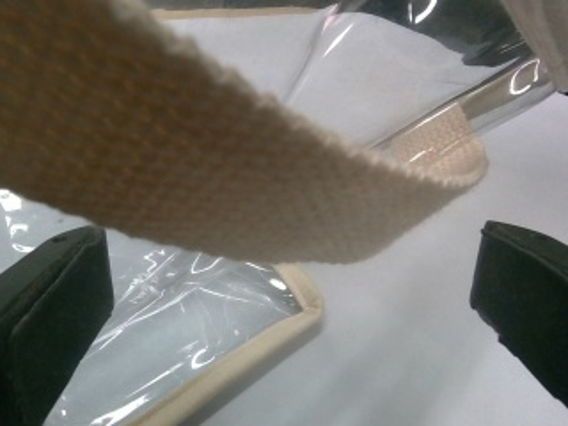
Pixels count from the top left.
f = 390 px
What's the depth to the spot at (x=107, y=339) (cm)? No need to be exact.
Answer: Depth: 14 centimetres.
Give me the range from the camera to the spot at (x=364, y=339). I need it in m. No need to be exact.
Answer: About 0.17 metres from the camera.
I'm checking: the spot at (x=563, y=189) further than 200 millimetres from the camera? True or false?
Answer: true
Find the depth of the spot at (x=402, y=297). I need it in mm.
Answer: It's 200 millimetres away.
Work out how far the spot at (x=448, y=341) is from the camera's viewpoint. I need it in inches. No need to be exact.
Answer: 7 inches from the camera.
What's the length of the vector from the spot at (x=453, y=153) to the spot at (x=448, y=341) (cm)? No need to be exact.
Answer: Looks like 11 centimetres.
